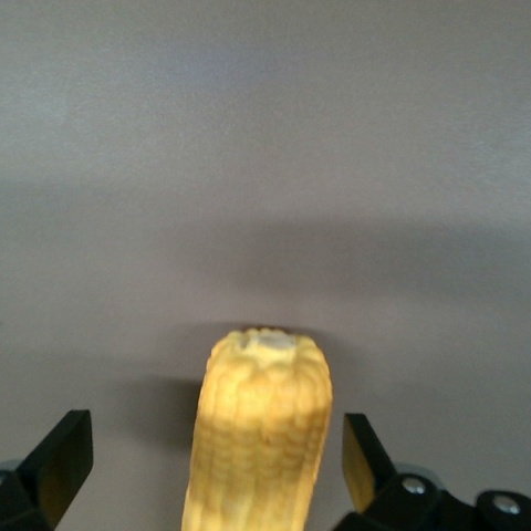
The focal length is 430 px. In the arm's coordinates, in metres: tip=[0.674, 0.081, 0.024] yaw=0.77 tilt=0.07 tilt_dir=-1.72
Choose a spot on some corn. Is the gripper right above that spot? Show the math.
Corn: pixel (258, 437)
Going straight down, the gripper lands at: (221, 423)
Offset right in the picture: about 0.015 m
Offset up in the picture: about 0.007 m, after correcting for the viewing angle (in raw pixels, the point is below the landing spot)
Picture right, in the arm's axes = (cos(yaw), sin(yaw)) = (cos(0.77), sin(0.77)) = (0.718, 0.696)
Picture up, in the arm's axes = (-sin(yaw), cos(yaw)) = (-0.696, 0.718)
Move = offset right * picture right + offset up * picture up = 0.015 * (0.718, 0.696) + 0.007 * (-0.696, 0.718) = (0.006, 0.015) m
Goal = tip + move = (0.674, 0.081) + (0.006, 0.015) = (0.680, 0.096) m
Length of the move = sqrt(0.006^2 + 0.015^2) = 0.016 m
Lined up (within 0.02 m)? 0.016 < 0.02, so yes
